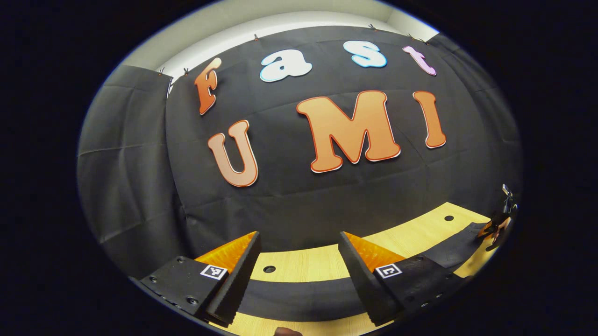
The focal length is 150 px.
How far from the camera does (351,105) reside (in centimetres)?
46.8

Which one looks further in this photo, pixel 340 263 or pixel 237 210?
pixel 237 210

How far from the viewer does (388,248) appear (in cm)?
38.8

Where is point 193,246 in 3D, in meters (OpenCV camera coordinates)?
(-0.563, 0.459, 0.554)

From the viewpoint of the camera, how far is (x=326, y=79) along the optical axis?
46.6 centimetres

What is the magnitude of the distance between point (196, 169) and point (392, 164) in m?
0.858

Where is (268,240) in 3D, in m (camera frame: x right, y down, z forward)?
(-0.137, 0.361, 0.609)

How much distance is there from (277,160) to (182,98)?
744 millimetres

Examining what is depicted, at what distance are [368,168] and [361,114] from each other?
22.3cm

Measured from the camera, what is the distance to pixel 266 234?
1.982 feet

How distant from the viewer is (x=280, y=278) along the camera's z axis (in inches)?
15.77

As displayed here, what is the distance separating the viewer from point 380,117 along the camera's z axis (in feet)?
1.491

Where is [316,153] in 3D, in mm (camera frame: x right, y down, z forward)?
(65, -69, 508)

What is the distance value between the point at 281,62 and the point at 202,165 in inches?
25.44

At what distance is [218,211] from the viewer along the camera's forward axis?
622 millimetres

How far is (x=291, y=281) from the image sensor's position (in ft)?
1.258

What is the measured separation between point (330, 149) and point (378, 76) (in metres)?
0.413

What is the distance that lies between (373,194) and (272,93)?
1.926 feet

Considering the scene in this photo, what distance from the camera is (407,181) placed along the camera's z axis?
480 mm
